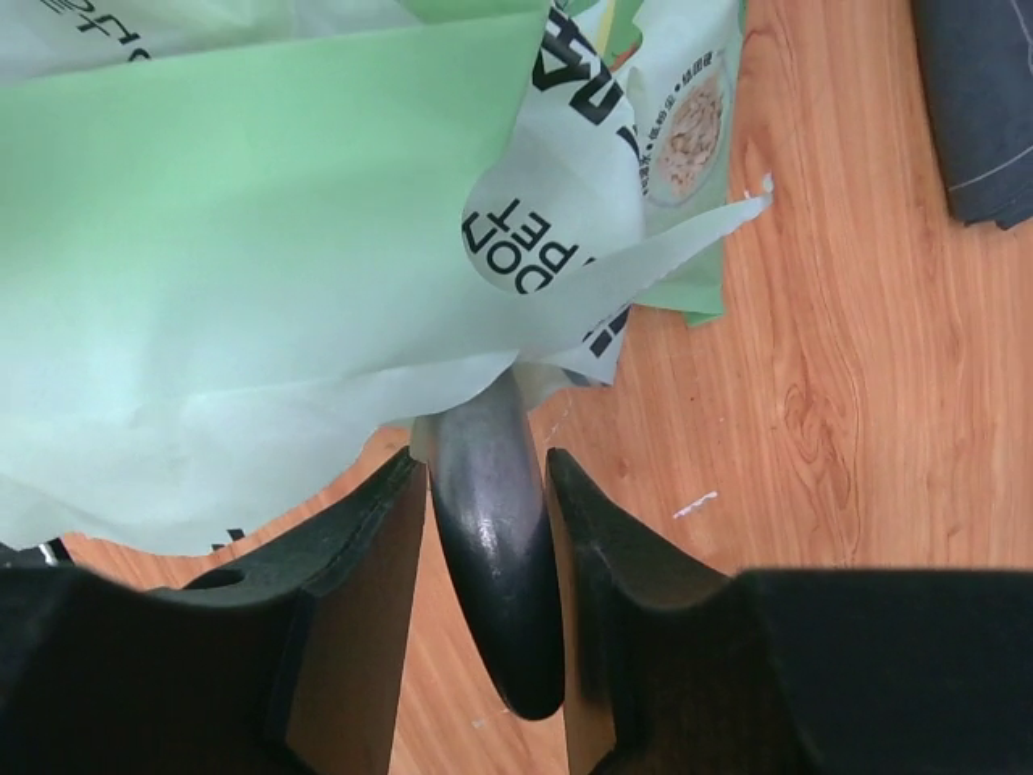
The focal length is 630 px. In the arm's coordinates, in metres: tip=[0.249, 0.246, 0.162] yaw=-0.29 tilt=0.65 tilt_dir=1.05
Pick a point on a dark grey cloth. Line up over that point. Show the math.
Dark grey cloth: at (974, 41)
Going straight down, the gripper lands at: (484, 466)
Gap right in the picture ~ 0.232 m
Gap up in the picture ~ 0.137 m
Picture right, in the arm's axes = (cos(yaw), sin(yaw)) = (cos(-0.29), sin(-0.29)) = (0.958, -0.286)
Picture up, in the arm's axes = (-sin(yaw), cos(yaw)) = (0.286, 0.958)
Move = gap right * picture right + gap up * picture up = 0.232 * (0.958, -0.286) + 0.137 * (0.286, 0.958) = (0.261, 0.065) m
New position = tip + move = (0.249, 0.246) + (0.261, 0.065) = (0.510, 0.311) m
Distance to move = sqrt(0.261**2 + 0.065**2) = 0.269 m
Already lined up (within 0.02 m)? 0.269 >= 0.02, so no
